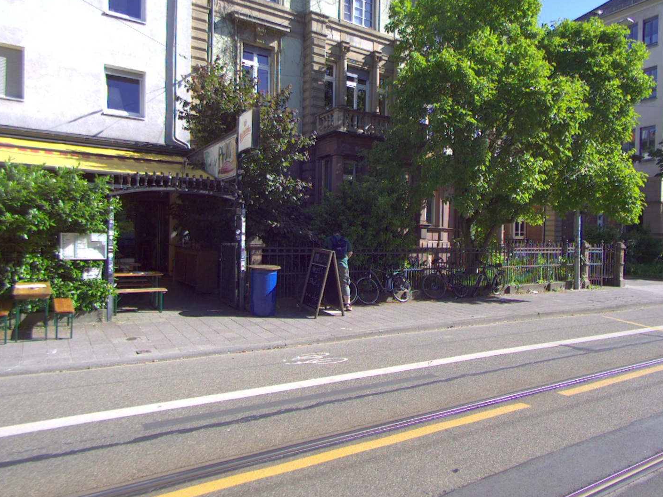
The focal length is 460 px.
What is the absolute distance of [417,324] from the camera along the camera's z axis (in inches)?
369

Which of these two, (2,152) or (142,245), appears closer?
(2,152)

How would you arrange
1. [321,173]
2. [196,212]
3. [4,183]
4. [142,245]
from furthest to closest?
1. [142,245]
2. [321,173]
3. [196,212]
4. [4,183]

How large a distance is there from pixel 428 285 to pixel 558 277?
630 centimetres

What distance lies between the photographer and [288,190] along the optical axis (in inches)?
418

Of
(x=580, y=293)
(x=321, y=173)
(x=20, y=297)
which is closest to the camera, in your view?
(x=20, y=297)

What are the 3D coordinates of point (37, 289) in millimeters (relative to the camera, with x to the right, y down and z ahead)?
(-4530, 602, 7054)

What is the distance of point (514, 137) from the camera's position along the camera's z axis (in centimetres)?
1436

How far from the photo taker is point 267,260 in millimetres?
9956

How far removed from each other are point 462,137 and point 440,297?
4.02m

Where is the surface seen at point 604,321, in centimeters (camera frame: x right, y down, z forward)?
(573, 147, 989)

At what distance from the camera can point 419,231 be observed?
18412 mm

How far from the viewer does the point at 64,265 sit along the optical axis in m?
8.27

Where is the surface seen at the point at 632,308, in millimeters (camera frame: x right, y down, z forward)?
(7989, 1538, 12524)

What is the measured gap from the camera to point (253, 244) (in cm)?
1021

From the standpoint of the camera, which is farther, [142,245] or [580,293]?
[142,245]

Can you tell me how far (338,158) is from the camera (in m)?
16.3

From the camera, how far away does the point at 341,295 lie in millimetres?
10910

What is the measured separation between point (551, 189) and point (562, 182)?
129 centimetres

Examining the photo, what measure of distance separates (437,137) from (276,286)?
18.3 ft

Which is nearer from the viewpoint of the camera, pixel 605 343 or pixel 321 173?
pixel 605 343

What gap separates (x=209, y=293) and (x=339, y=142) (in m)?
7.54

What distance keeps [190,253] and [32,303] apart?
4523 millimetres
